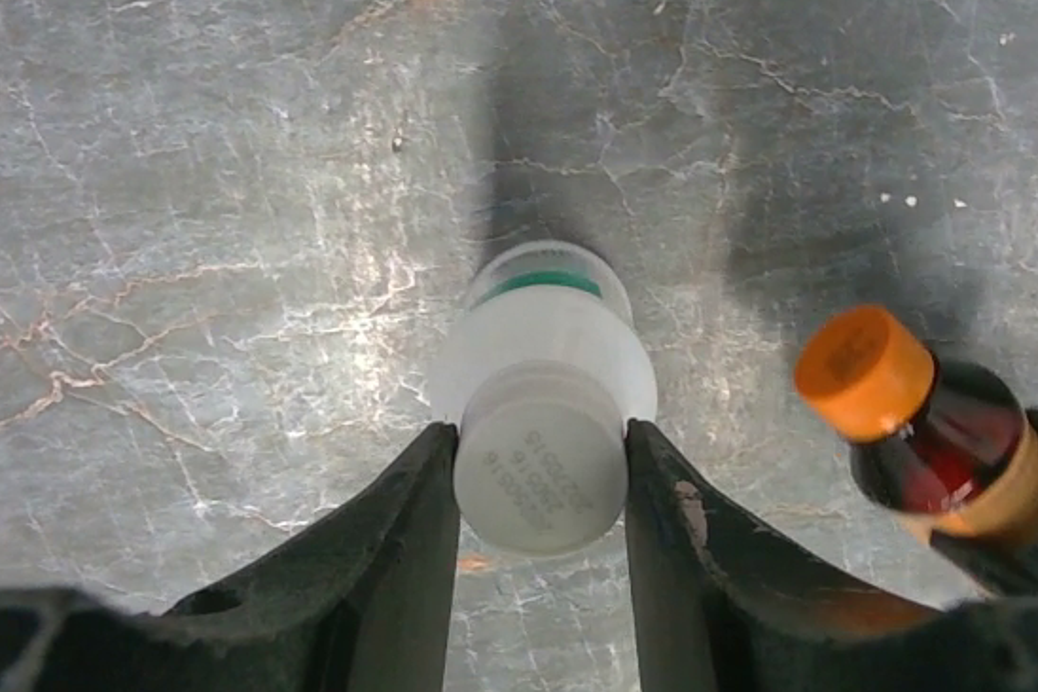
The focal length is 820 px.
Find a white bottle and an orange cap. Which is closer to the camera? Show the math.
White bottle: pixel (540, 378), depth ≈ 14.1 cm
Orange cap: pixel (864, 370), depth ≈ 18.4 cm
Comparison: 14.1 < 18.4
Answer: white bottle
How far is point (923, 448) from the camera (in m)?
0.184
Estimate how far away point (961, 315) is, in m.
0.232
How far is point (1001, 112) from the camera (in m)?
0.212
